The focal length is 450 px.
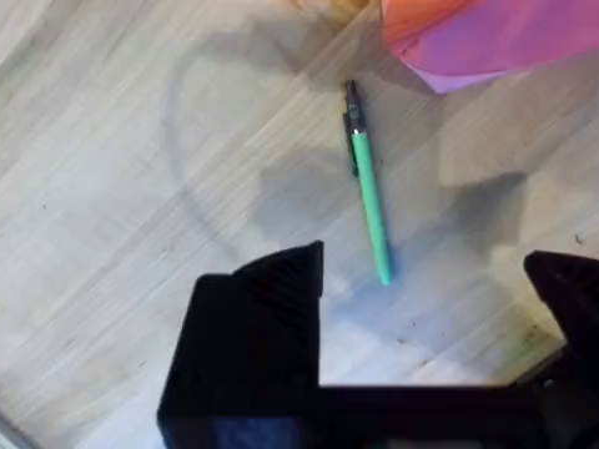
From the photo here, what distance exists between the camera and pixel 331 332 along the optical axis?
35.1 centimetres

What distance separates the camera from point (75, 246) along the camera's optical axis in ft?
1.132

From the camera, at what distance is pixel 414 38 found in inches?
9.73

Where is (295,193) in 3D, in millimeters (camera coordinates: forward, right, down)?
(323, -3, -22)

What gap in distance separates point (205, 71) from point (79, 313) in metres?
0.209

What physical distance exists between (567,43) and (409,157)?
112mm

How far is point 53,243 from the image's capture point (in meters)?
0.346

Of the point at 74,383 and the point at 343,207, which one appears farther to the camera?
the point at 74,383

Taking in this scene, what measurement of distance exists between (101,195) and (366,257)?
196 mm

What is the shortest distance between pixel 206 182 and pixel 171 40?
95mm

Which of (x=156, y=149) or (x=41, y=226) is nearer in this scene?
(x=156, y=149)

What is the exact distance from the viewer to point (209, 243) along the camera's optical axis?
33.8 centimetres

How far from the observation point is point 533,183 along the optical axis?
1.020 feet

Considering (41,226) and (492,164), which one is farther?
(41,226)

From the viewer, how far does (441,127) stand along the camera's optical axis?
30.5 centimetres

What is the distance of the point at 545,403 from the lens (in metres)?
0.337

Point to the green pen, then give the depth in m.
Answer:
(367, 192), 0.311 m

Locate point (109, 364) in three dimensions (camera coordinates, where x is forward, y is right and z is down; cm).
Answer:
(37.2, -15.2, 11.3)
